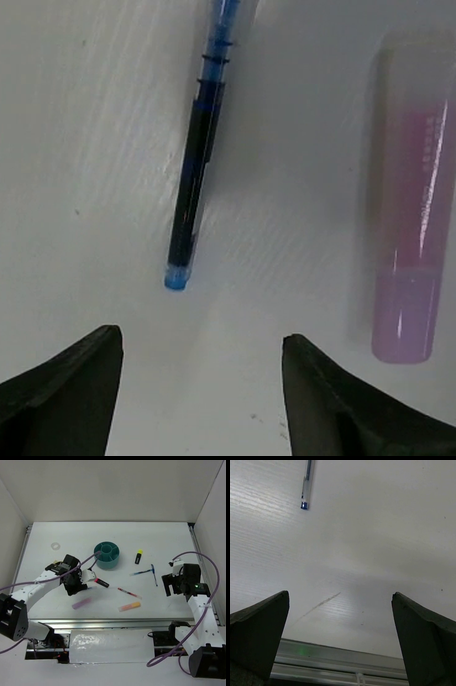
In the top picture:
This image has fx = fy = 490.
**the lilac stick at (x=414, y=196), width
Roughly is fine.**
The physical width of the lilac stick at (x=414, y=196) comes out to 3 cm.

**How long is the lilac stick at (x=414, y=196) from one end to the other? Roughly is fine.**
The span of the lilac stick at (x=414, y=196) along its longest direction is 12 cm.

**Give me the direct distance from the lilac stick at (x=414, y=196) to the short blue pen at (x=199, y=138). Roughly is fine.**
The Euclidean distance from the lilac stick at (x=414, y=196) to the short blue pen at (x=199, y=138) measures 8 cm.

